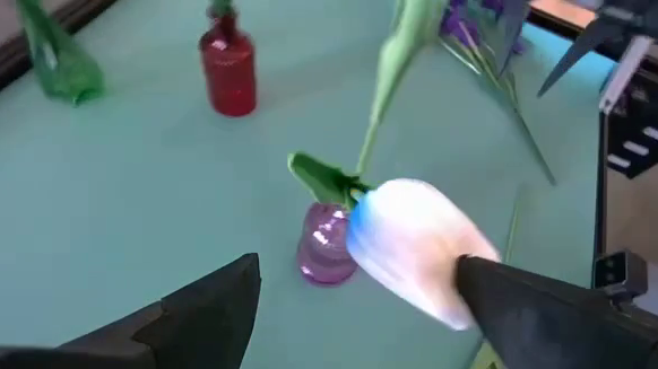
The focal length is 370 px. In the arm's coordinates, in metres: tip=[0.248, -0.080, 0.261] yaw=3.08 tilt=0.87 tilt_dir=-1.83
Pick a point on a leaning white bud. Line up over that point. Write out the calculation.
Leaning white bud: pixel (433, 281)
Where the gripper would land: (292, 362)
Error right in the picture ≈ 0.021 m
Error up in the picture ≈ -0.001 m
Picture right, in the arm's axes = (cos(yaw), sin(yaw)) = (cos(3.08), sin(3.08)) = (-0.998, 0.062)
Picture up, in the arm's axes = (-sin(yaw), cos(yaw)) = (-0.062, -0.998)
Move = error right · picture right + error up · picture up = 0.021 · (-0.998, 0.062) + (-0.001) · (-0.062, -0.998) = (-0.021, 0.002) m
Target = tip + move = (0.248, -0.080) + (-0.021, 0.002) = (0.227, -0.078) m
Distance to move = √((-0.021)² + 0.002²) = 0.021 m
Lined up before the move (within 0.02 m)? 0.021 ≥ 0.02, so no
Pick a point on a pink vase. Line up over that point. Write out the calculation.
Pink vase: pixel (323, 244)
Where the gripper would land: (292, 362)
Error right in the picture ≈ 0.013 m
Error up in the picture ≈ 0.085 m
Picture right, in the arm's axes = (cos(yaw), sin(yaw)) = (cos(3.08), sin(3.08)) = (-0.998, 0.062)
Picture up, in the arm's axes = (-sin(yaw), cos(yaw)) = (-0.062, -0.998)
Move = error right · picture right + error up · picture up = 0.013 · (-0.998, 0.062) + 0.085 · (-0.062, -0.998) = (-0.018, -0.084) m
Target = tip + move = (0.248, -0.080) + (-0.018, -0.084) = (0.230, -0.164) m
Distance to move = √((-0.018)² + (-0.084)²) = 0.086 m
Lined up before the move (within 0.02 m)? 0.086 ≥ 0.02, so no
